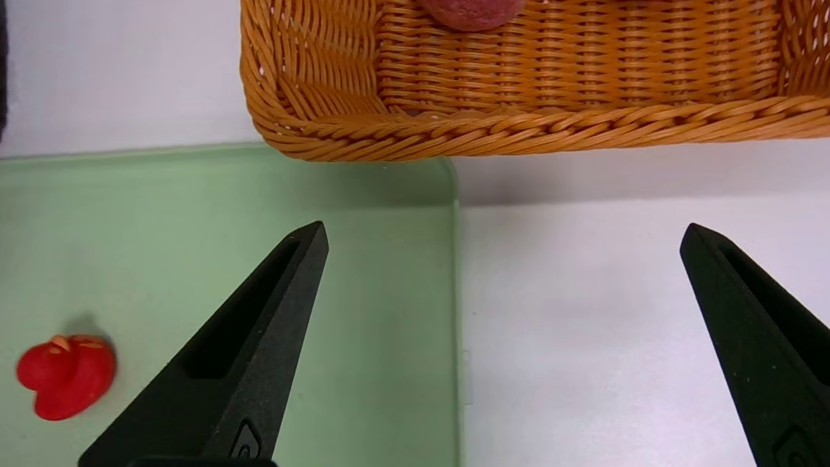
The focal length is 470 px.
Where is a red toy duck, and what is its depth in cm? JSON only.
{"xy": [65, 368], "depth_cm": 26.7}
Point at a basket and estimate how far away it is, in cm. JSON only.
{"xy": [606, 72], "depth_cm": 26.3}
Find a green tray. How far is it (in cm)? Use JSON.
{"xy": [138, 232], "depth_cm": 30.7}
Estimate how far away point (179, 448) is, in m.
0.065
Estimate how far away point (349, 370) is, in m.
0.280
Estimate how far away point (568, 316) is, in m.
0.271
